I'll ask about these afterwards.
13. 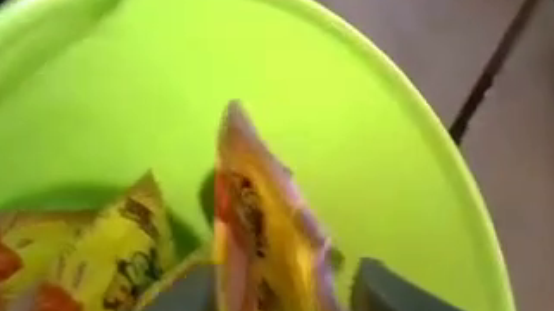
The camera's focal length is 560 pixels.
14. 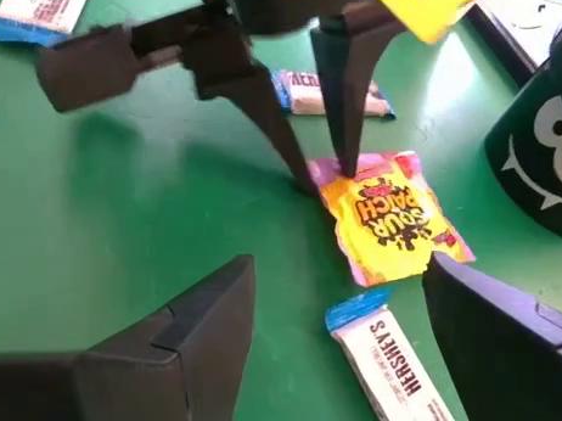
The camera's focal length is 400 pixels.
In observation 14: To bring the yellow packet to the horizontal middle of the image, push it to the left.
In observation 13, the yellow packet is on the left.
